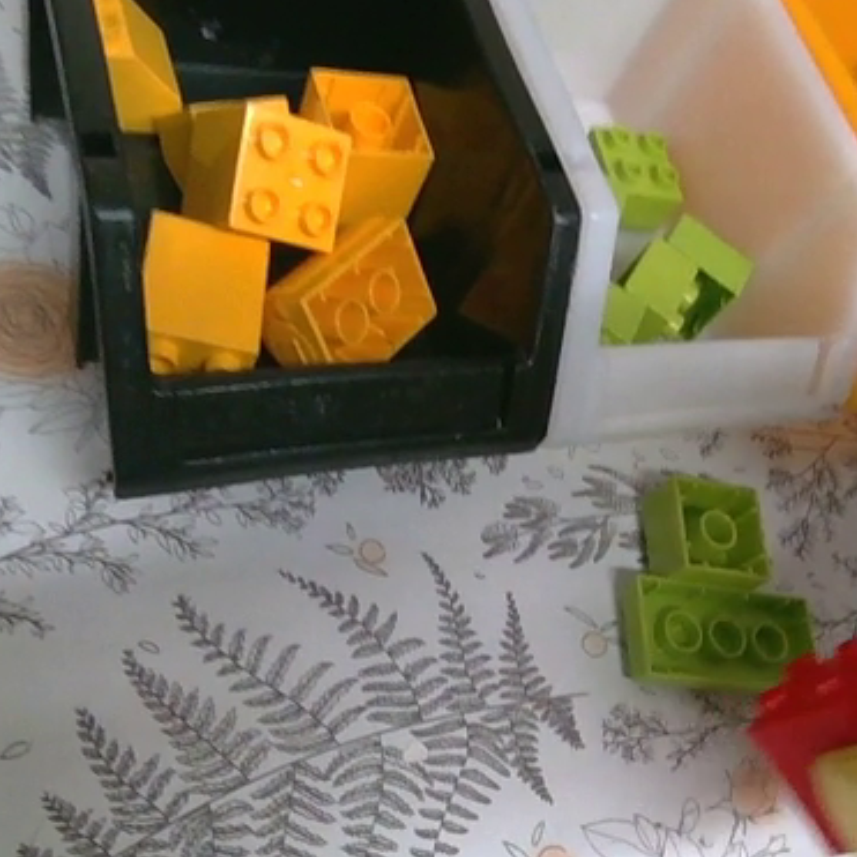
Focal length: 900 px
Any idea how wide the green lego at (698,523) is? Reply in plain English.

1.5 in or so.

Camera-to-white bin at (710,72) range? Reply in plain English.

Roughly 13.0 in.

How long would a straight line from the black bin at (467,391) to the green brick at (636,165) be? Reply in plain English.

About 5.9 in, straight-line.

